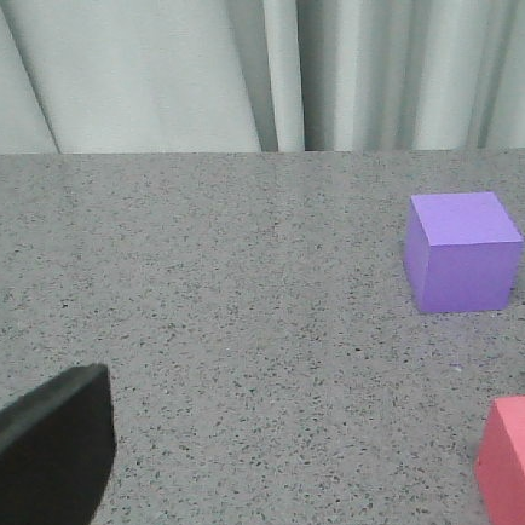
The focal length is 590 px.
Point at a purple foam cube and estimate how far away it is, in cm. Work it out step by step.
Pixel: (462, 241)
Opposite edges: (463, 194), (463, 310)
Size in the image = 310 − 194 = 116 px
Actual size ≈ 8.1 cm
Distance = focal length × actual size / size in the image = 590 × 8.1 / 116 = 41.2 cm
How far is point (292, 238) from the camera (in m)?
0.478
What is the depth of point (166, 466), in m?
0.316
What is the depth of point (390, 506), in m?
0.300
